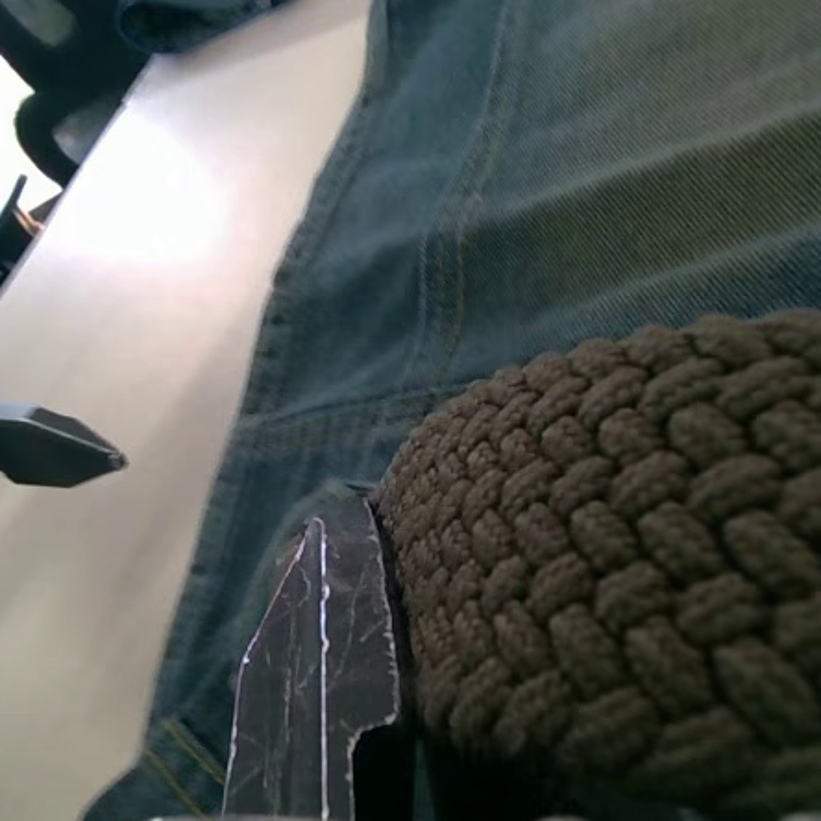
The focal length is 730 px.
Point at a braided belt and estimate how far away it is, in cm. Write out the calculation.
Location: (675, 557)
Edges: (655, 328), (655, 797)
Size in the image = 797 - 328 = 469 px
Physical size ≈ 4.0 cm
Depth = focal length · physical size / size in the image = 730 · 4.0 / 469 = 6.2 cm
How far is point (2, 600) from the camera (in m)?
0.31
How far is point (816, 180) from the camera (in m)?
0.14
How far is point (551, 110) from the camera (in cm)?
21.3
